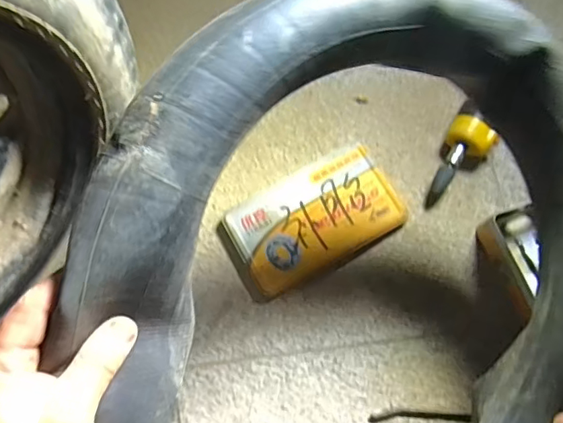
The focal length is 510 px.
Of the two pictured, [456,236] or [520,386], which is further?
[456,236]

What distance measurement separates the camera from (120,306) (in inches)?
11.31

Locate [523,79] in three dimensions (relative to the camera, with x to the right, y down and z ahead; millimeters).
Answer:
(164, -90, 348)

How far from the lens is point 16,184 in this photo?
0.43m

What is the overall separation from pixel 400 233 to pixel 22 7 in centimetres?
38.2

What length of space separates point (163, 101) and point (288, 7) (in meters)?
0.09

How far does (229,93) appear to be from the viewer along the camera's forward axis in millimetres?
278

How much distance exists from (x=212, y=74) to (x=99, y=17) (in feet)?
0.35

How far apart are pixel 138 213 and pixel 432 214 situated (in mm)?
345

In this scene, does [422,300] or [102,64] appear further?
[422,300]

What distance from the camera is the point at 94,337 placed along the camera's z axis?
28.2 cm

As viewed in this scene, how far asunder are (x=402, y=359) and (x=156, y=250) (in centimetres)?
30.2

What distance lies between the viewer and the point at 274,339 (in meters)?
0.49

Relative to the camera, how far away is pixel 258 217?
514 mm

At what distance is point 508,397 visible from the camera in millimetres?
379

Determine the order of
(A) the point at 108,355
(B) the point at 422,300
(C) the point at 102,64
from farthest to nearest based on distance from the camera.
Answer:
1. (B) the point at 422,300
2. (C) the point at 102,64
3. (A) the point at 108,355

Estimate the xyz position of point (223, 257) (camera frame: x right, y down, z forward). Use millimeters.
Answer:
(-59, 47, 519)

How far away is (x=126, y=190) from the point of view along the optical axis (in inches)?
10.45

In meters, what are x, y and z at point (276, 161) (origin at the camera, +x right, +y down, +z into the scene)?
(-0.006, -0.053, 0.546)

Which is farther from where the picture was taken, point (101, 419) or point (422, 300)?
point (422, 300)

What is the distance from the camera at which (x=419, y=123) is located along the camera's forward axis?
1.816 ft

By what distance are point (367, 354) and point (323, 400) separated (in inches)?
2.33

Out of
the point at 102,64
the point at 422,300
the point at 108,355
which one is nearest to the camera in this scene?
the point at 108,355
